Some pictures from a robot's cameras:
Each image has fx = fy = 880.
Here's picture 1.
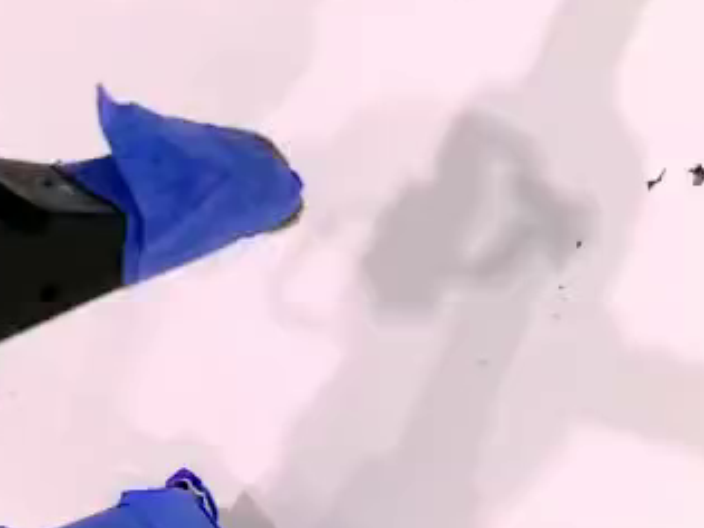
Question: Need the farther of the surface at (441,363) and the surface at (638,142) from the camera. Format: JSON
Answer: {"estimate": "surface at (441,363)"}

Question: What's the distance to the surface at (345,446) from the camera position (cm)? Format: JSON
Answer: {"estimate_cm": 18.2}

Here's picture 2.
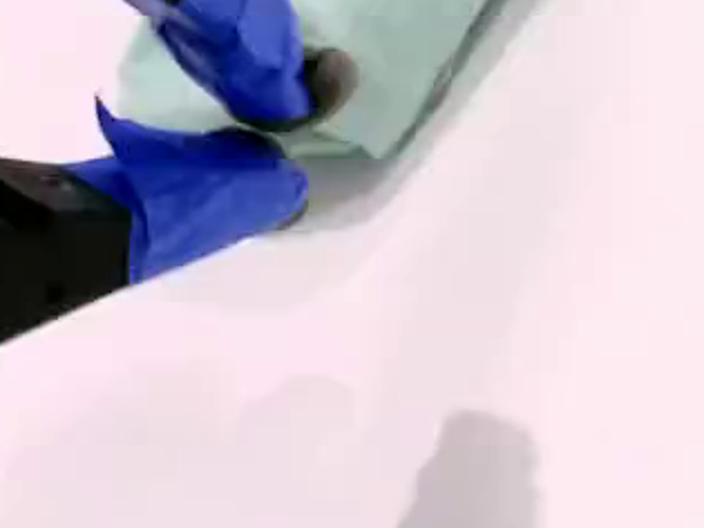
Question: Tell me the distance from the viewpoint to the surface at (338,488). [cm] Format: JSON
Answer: {"estimate_cm": 14.2}

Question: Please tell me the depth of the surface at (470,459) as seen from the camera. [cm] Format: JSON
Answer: {"estimate_cm": 13.1}

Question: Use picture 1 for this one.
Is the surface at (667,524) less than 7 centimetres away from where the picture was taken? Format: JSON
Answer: {"estimate": false}

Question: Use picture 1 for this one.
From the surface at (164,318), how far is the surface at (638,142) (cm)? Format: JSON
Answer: {"estimate_cm": 12.6}

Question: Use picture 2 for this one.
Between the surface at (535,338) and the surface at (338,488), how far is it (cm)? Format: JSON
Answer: {"estimate_cm": 3.9}

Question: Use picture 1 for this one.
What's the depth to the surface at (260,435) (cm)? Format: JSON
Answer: {"estimate_cm": 19.9}

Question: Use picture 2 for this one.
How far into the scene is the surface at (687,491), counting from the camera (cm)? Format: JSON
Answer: {"estimate_cm": 11.0}

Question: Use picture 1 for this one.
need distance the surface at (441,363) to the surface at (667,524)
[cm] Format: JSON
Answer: {"estimate_cm": 4.7}

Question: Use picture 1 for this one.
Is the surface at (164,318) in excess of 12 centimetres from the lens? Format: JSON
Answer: {"estimate": true}

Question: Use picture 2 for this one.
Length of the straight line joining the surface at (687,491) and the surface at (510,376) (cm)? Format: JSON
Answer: {"estimate_cm": 3.4}

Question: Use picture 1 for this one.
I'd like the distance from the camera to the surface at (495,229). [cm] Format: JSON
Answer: {"estimate_cm": 15.6}

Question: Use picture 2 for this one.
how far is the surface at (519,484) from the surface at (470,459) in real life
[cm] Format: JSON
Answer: {"estimate_cm": 1.0}

